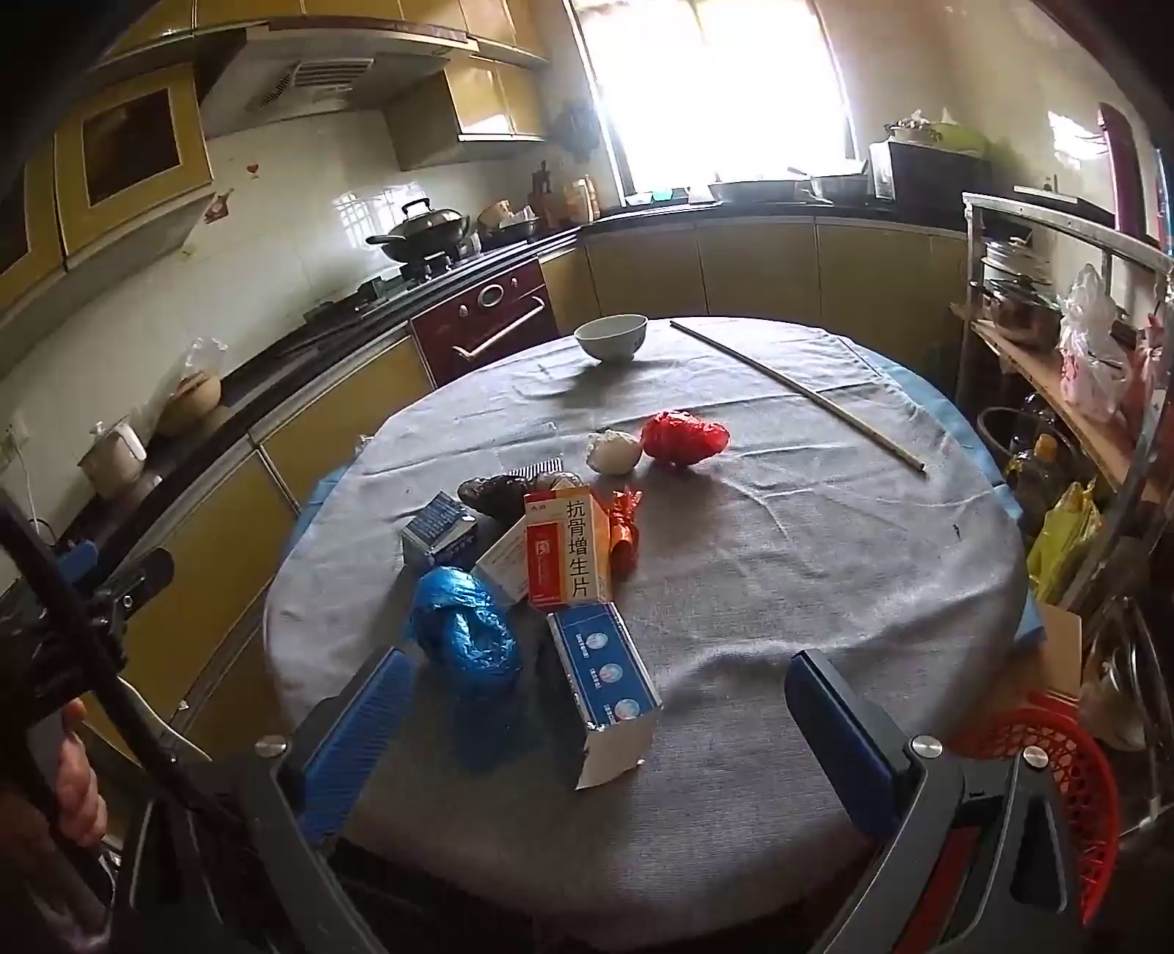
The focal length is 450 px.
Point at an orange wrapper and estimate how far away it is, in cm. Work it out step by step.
Position in the image: (623, 525)
Edge pixels: (618, 580), (623, 489)
Size in pixels = sqrt((623 - 618)**2 + (580 - 489)**2) = 91 px
Real size ~ 7.6 cm
Distance = focal length * real size / size in pixels = 450 * 7.6 / 91 = 37.6 cm
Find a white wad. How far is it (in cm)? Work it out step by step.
Position in the image: (614, 452)
Edge pixels: (587, 449), (641, 458)
Size in pixels = sqrt((641 - 587)**2 + (458 - 449)**2) = 55 px
Real size ~ 5.3 cm
Distance = focal length * real size / size in pixels = 450 * 5.3 / 55 = 43.4 cm
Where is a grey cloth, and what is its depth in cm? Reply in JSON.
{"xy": [806, 588], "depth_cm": 29.6}
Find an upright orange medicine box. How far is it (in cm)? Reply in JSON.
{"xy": [565, 547], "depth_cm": 30.2}
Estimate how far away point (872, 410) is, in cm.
43.9
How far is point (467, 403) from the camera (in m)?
0.703
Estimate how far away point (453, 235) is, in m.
1.158
